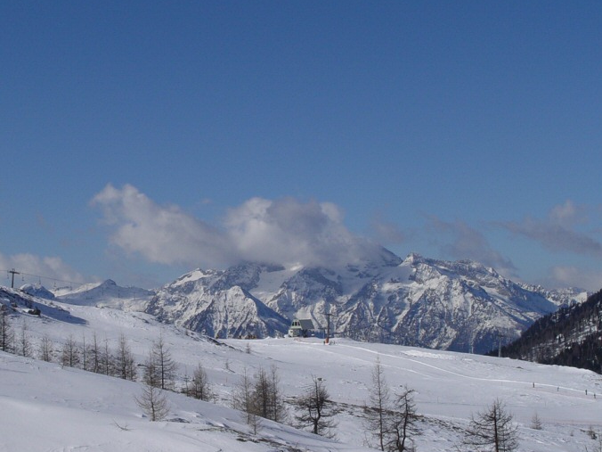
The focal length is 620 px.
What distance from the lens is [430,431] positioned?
65916 millimetres

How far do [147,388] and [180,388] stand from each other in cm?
2281

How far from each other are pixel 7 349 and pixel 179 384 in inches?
863

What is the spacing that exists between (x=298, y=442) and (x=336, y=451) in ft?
8.95

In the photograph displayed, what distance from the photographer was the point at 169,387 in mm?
70179

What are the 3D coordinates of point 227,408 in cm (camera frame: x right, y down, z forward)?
(-599, 1489, 5116)

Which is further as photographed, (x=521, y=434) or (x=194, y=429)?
(x=521, y=434)

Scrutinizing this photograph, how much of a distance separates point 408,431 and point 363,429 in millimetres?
5081

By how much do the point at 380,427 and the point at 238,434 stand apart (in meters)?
21.3

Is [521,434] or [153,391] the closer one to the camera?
[153,391]

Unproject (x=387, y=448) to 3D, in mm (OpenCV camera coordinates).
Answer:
(7022, 18064, 51053)

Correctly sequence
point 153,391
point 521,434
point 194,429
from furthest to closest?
point 521,434 → point 153,391 → point 194,429

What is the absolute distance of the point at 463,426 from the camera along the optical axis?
72.0m

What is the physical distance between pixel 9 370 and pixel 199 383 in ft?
67.7

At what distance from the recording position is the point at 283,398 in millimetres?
76440

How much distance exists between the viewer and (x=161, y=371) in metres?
71.6

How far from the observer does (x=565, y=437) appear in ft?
232

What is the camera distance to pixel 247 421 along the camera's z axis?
4368cm

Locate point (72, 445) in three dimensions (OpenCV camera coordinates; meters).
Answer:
(-9.01, 8.65, 24.76)

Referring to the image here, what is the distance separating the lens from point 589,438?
72.3 m

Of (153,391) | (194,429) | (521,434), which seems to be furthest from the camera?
(521,434)

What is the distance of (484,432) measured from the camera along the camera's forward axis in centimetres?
6633
